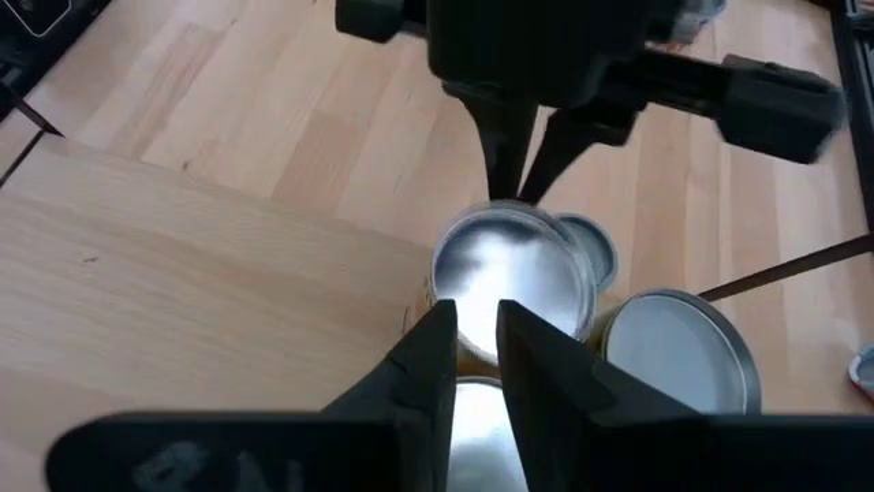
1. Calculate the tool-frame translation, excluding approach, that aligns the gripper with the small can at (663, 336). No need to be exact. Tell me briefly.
Shift 8 cm to the right and 4 cm down.
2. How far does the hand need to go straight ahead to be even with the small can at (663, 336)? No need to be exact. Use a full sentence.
To be level with the small can at (663, 336), the gripper must still advance 6 cm.
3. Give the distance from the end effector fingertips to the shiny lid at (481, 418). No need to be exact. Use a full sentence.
The gap between the jaw tips and the shiny lid at (481, 418) is about 6 cm.
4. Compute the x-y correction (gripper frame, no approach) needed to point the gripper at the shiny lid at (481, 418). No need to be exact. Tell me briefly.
Shift 1 cm to the right and 5 cm down.
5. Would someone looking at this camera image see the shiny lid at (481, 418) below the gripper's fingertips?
Yes.
